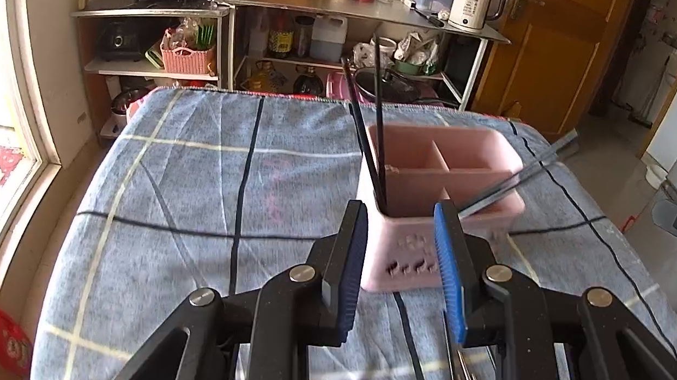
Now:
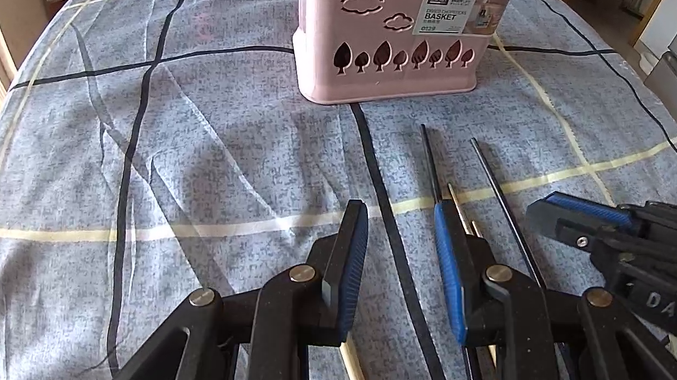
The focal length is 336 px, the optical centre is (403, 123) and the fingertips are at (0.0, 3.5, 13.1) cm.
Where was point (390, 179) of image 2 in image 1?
[421, 349]
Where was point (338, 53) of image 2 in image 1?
[389, 266]
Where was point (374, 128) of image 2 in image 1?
[410, 313]
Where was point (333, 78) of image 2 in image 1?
[383, 277]
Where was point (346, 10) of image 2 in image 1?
[399, 245]
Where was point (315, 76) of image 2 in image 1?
[371, 276]
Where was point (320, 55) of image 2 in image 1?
[377, 266]
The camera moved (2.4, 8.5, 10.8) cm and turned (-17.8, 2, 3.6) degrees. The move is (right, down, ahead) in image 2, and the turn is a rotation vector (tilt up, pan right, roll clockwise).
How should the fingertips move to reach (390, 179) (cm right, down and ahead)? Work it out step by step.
In image 1: (421, 349)
Lens distortion: too large to triangulate
Depth by eye ≈ 20.3 cm
Right of the camera = (x - centre x) × depth / focal length = (390 - 403) × 20.3 / 336 = -0.8 cm
Down from the camera = (y - centre y) × depth / focal length = (179 - 123) × 20.3 / 336 = 3.4 cm
From the fingertips = (right, down, depth) - fingertips = (-0.8, 3.4, 20.3) - (0.0, 3.5, 13.1) = (-0.8, -0.1, 7.2) cm
If I closed now, would that point be between the fingertips? no
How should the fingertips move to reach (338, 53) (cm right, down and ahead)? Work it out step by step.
In image 1: (389, 266)
Lens distortion: too large to triangulate
Depth by eye ≈ 21.5 cm
Right of the camera ≈ -4.3 cm
Down from the camera ≈ -4.6 cm
From the fingertips = (right, down, depth) - fingertips = (-4.3, -4.6, 21.5) - (0.0, 3.5, 13.1) = (-4.3, -8.1, 8.4) cm
If I closed now, would that point be between the fingertips? no
